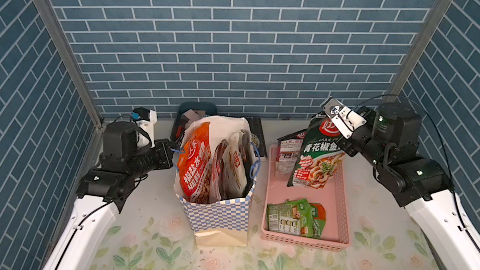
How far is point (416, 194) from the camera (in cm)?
45.8
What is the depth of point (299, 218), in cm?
91.2
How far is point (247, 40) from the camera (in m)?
1.003
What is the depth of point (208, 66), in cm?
107.6
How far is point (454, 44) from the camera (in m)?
0.868
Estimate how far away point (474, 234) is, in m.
0.431
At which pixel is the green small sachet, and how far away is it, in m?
(302, 217), 0.906 m
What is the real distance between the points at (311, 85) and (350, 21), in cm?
26.6
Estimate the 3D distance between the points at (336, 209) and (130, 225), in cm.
67.2
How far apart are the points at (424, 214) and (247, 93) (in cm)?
81.7
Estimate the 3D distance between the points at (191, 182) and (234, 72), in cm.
47.4
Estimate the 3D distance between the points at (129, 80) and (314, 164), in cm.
76.1
